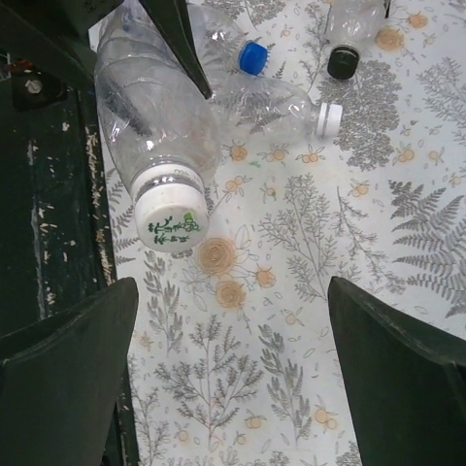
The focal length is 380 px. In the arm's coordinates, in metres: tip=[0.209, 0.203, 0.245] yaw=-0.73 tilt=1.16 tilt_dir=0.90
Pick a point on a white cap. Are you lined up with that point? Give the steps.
White cap: at (329, 118)
Where the gripper would land if lowered vertically: (269, 323)
Offset right in the picture ~ 0.064 m
Offset up in the picture ~ 0.186 m
Picture right, in the arm's axes = (cos(yaw), sin(yaw)) = (cos(-0.73), sin(-0.73)) = (0.745, -0.667)
Picture up, in the arm's axes = (-sin(yaw), cos(yaw)) = (0.667, 0.745)
Move = offset right * picture right + offset up * picture up = 0.064 * (0.745, -0.667) + 0.186 * (0.667, 0.745) = (0.172, 0.096) m
Goal = tip + move = (0.209, 0.203) + (0.172, 0.096) = (0.381, 0.299) m
Distance to move = sqrt(0.172**2 + 0.096**2) = 0.197 m
Lined up (within 0.02 m)? 0.197 >= 0.02, so no
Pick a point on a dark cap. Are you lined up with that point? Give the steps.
Dark cap: at (345, 57)
Where the gripper would land if lowered vertically: (269, 323)
Offset right in the picture ~ 0.085 m
Offset up in the picture ~ 0.260 m
Picture right, in the arm's axes = (cos(yaw), sin(yaw)) = (cos(-0.73), sin(-0.73)) = (0.745, -0.667)
Picture up, in the arm's axes = (-sin(yaw), cos(yaw)) = (0.667, 0.745)
Move = offset right * picture right + offset up * picture up = 0.085 * (0.745, -0.667) + 0.260 * (0.667, 0.745) = (0.237, 0.137) m
Goal = tip + move = (0.209, 0.203) + (0.237, 0.137) = (0.446, 0.340) m
Distance to move = sqrt(0.237**2 + 0.137**2) = 0.274 m
Lined up (within 0.02 m)? 0.274 >= 0.02, so no
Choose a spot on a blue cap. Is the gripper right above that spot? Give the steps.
Blue cap: at (253, 55)
Where the gripper would land if lowered vertically: (269, 323)
Offset right in the picture ~ -0.007 m
Offset up in the picture ~ 0.267 m
Picture right, in the arm's axes = (cos(yaw), sin(yaw)) = (cos(-0.73), sin(-0.73)) = (0.745, -0.667)
Picture up, in the arm's axes = (-sin(yaw), cos(yaw)) = (0.667, 0.745)
Move = offset right * picture right + offset up * picture up = -0.007 * (0.745, -0.667) + 0.267 * (0.667, 0.745) = (0.173, 0.204) m
Goal = tip + move = (0.209, 0.203) + (0.173, 0.204) = (0.382, 0.407) m
Distance to move = sqrt(0.173**2 + 0.204**2) = 0.267 m
Lined up (within 0.02 m)? 0.267 >= 0.02, so no
